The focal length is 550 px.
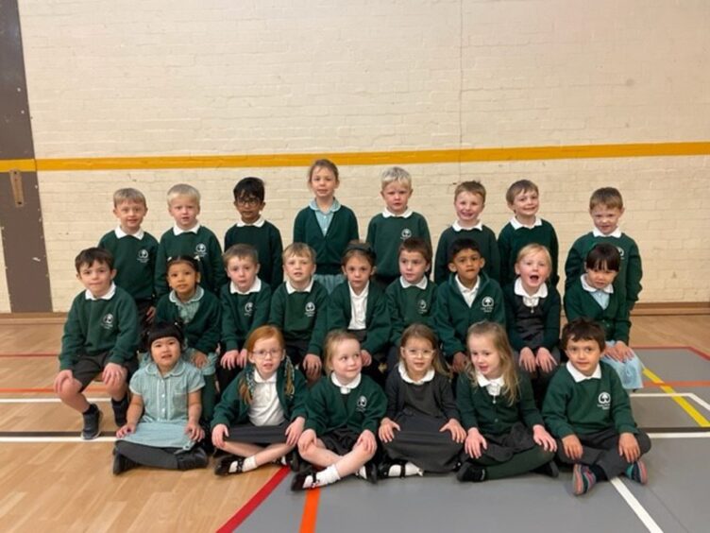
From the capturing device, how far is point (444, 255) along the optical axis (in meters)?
3.94

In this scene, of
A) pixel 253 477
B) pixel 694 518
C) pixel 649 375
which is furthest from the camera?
pixel 649 375

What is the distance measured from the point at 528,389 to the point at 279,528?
148cm

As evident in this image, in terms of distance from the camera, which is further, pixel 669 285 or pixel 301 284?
pixel 669 285

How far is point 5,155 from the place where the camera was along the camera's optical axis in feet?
19.7

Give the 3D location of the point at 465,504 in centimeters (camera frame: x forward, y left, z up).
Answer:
(266, -53, -114)

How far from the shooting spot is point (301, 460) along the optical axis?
3027 millimetres

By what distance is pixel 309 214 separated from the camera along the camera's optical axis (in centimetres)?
418

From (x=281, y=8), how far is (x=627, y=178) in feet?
13.0

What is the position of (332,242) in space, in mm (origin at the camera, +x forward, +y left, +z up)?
(4152, 167, 181)

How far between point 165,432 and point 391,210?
7.04ft

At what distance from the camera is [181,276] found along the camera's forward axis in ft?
11.5

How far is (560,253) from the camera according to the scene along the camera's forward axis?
5.97 meters

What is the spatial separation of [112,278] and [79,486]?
1.34 meters

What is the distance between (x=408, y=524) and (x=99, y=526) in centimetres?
143

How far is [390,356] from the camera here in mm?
3502

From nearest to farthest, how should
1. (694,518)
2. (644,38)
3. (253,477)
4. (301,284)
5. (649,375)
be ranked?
(694,518), (253,477), (301,284), (649,375), (644,38)

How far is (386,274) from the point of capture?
4074mm

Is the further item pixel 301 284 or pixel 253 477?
pixel 301 284

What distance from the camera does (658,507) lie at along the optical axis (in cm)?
257

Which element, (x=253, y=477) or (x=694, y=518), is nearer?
(x=694, y=518)

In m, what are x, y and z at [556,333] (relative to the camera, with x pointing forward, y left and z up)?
(3.50, -1.28, -0.42)

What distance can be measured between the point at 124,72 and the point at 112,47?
0.27m
